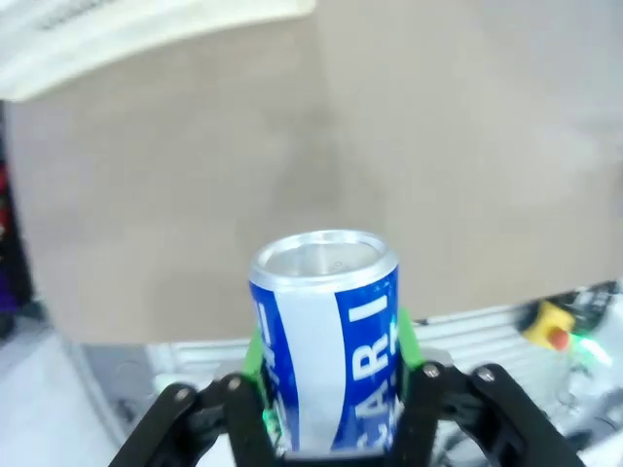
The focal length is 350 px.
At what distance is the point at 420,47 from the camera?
0.326 meters

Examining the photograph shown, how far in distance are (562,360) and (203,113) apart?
814 millimetres

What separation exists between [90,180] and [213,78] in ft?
0.609

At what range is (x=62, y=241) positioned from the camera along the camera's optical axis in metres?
0.368

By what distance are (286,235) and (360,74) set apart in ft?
0.616

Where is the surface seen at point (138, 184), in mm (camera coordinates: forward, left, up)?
(355, 192, 60)

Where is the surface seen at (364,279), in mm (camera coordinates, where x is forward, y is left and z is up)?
(103, -15, -12)

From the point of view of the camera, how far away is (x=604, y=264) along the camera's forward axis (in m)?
0.410

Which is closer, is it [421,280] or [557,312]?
[421,280]

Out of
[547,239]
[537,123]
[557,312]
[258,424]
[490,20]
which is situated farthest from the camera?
[557,312]

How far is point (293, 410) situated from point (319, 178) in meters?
0.281

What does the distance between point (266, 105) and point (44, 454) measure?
1.616 metres

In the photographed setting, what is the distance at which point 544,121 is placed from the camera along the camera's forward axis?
35.1 centimetres

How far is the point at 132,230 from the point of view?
0.368m

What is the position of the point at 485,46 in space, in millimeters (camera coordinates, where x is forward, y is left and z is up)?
(325, -196, 219)

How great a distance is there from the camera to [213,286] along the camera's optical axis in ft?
1.280

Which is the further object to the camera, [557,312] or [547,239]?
[557,312]

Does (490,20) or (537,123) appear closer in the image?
(490,20)

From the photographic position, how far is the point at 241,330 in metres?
0.407

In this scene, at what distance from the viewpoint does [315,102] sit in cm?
34.1

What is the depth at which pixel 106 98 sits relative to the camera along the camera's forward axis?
12.82 inches

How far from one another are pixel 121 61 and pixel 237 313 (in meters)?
0.320

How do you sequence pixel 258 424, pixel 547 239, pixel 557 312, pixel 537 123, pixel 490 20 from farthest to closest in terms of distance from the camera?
pixel 557 312, pixel 547 239, pixel 537 123, pixel 490 20, pixel 258 424
